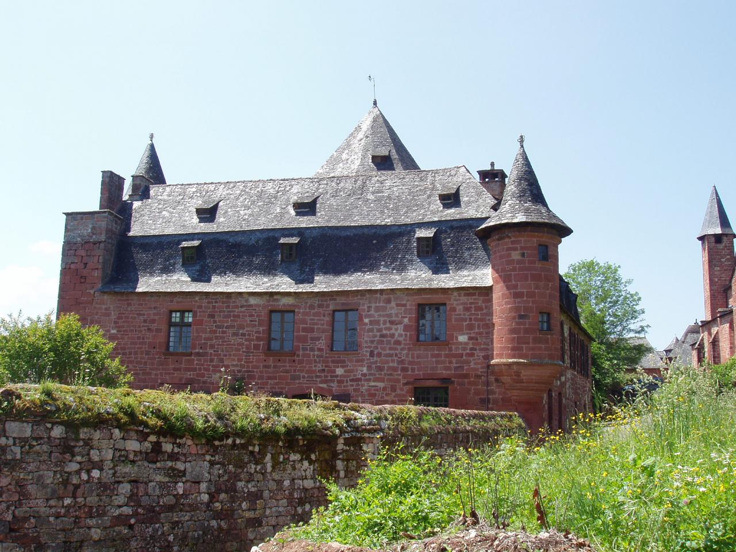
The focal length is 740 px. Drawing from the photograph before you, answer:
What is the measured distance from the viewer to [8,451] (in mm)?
6672

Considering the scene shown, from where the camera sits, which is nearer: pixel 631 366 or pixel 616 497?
pixel 616 497

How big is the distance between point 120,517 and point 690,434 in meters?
6.13

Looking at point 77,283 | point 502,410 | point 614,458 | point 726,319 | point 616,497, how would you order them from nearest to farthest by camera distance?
point 616,497 → point 614,458 → point 502,410 → point 77,283 → point 726,319

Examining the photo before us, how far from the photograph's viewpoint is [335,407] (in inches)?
414

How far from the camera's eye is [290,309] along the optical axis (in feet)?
70.8

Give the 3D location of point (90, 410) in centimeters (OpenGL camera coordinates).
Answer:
(-270, -131, -717)

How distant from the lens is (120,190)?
25.4 metres

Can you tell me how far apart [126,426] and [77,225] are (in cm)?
1776

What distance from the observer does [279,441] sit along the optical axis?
30.2 ft

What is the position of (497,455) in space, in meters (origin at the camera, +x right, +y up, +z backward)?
(1.68, -2.33, -9.59)

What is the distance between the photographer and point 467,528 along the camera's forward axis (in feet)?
20.3

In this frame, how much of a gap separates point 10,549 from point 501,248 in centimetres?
1529

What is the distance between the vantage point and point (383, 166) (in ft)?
93.2

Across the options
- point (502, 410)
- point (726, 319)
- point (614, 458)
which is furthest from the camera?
point (726, 319)

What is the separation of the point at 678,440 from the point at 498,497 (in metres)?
2.44

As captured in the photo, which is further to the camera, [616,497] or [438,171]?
[438,171]

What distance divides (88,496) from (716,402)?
23.6 feet

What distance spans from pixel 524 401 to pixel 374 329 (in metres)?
4.54

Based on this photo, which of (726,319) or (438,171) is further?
(726,319)

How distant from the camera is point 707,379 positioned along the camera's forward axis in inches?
370

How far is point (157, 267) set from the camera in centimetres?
2308

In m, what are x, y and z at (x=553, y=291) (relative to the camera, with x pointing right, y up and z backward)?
(4.98, -0.41, -19.81)
